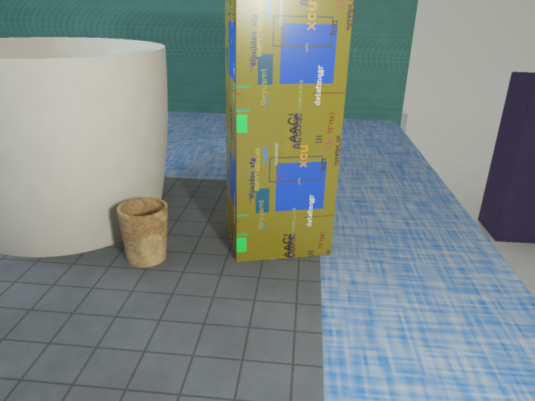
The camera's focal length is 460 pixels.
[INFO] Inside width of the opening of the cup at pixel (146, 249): 4 cm
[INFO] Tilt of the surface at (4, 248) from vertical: 13°
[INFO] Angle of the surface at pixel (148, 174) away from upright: 7°
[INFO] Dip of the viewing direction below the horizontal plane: 23°
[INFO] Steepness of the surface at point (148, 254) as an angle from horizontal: 85°
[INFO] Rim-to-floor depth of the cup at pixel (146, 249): 5 cm
